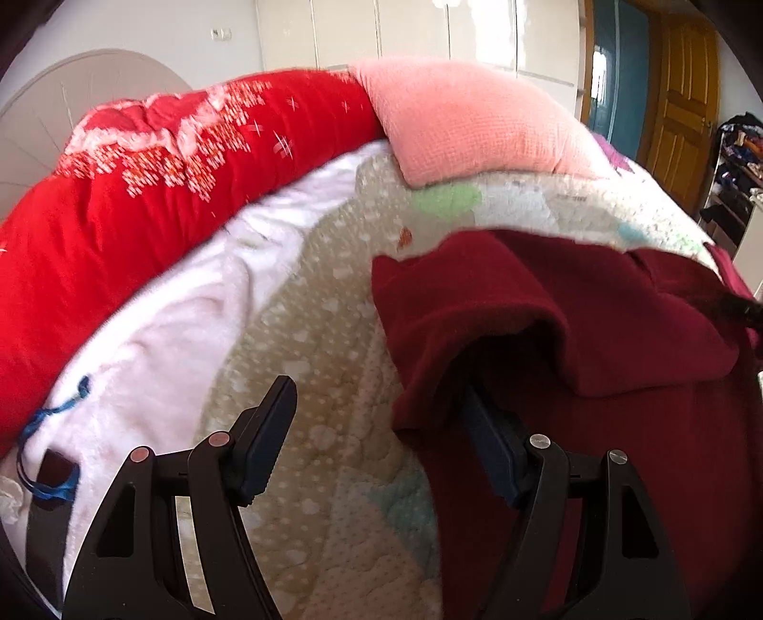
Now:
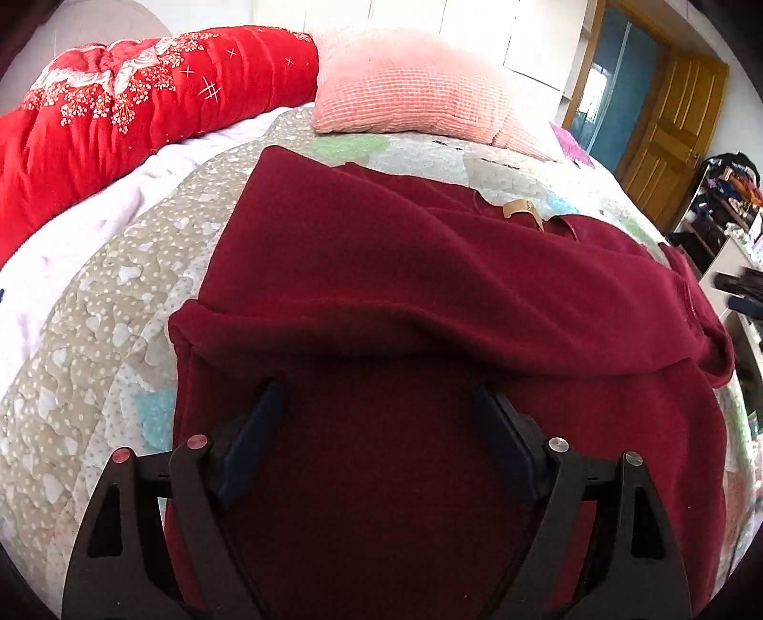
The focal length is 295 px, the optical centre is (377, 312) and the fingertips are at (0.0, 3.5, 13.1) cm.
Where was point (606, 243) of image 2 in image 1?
[674, 271]
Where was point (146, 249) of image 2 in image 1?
[303, 339]
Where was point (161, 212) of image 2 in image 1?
[297, 293]
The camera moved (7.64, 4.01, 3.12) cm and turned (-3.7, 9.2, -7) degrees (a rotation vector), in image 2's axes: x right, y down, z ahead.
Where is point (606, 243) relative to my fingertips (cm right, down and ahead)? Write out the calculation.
Match in image 1: (674, 271)
Lens distortion: too large to triangulate
Estimated depth: about 19.4 cm
Right of the camera: about 19.9 cm
Down from the camera: about -6.0 cm
Offset = (right, down, depth) - fingertips = (19.9, -6.0, 19.4) - (0.0, 3.5, 13.1) = (19.9, -9.5, 6.3) cm
Would closing now pinch that exact spot? no
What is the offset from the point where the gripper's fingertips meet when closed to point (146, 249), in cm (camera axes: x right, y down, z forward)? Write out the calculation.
Match in image 1: (303, 339)
Lens distortion: too large to triangulate
Estimated depth: about 15.0 cm
Right of the camera: about -15.6 cm
Down from the camera: about -4.2 cm
Offset = (right, down, depth) - fingertips = (-15.6, -4.2, 15.0) - (0.0, 3.5, 13.1) = (-15.6, -7.7, 1.9) cm
Would closing now pinch that exact spot? no
